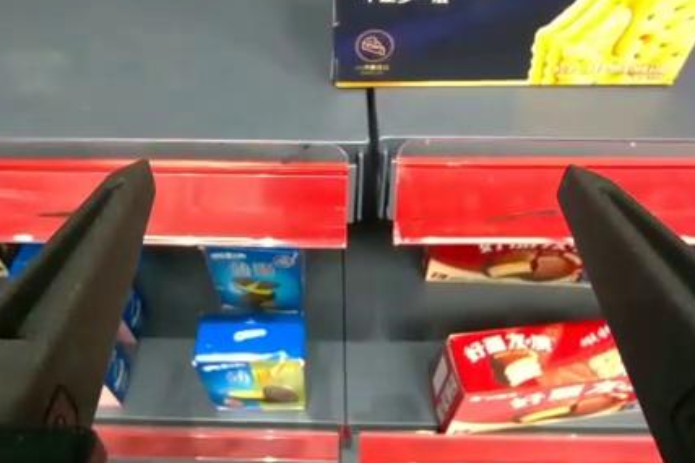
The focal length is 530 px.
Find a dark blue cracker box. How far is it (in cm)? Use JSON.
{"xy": [250, 345], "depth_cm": 46.8}
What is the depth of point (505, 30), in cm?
22.5
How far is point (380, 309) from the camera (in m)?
0.609
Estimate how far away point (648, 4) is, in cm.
21.5
